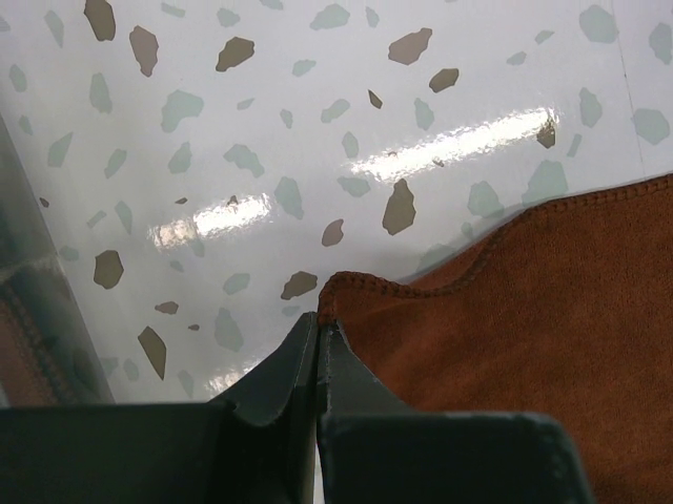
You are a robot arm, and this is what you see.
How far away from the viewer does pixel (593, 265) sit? approximately 18.9 cm
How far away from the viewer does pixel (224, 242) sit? approximately 19.1 cm
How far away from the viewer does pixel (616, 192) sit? approximately 18.5 cm
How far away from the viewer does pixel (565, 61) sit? approximately 17.8 cm
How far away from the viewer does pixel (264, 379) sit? approximately 8.7 cm
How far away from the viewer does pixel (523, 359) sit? approximately 19.5 cm
